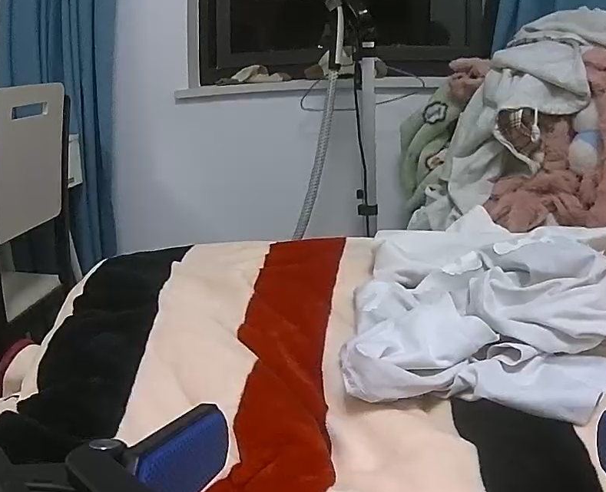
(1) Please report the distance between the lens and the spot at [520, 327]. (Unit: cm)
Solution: 46.0cm or so.
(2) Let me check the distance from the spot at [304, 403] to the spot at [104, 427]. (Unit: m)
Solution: It's about 0.157m.
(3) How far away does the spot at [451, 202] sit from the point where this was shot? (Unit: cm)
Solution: The camera is 131.5cm from the spot at [451, 202].
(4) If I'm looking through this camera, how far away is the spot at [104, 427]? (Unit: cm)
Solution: Somewhere near 39.9cm.
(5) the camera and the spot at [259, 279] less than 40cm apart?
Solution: no
